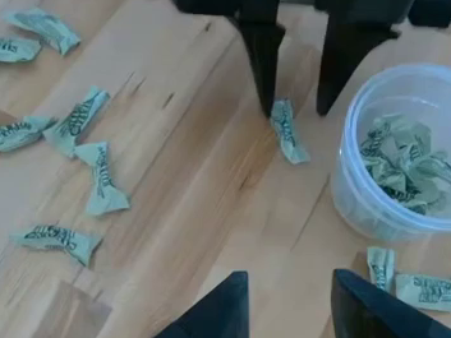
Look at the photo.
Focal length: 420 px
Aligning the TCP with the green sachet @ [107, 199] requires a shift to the left.
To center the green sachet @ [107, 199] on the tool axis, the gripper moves 11.3 centimetres to the left and 3.0 centimetres down.
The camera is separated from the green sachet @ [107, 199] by 28.5 centimetres.
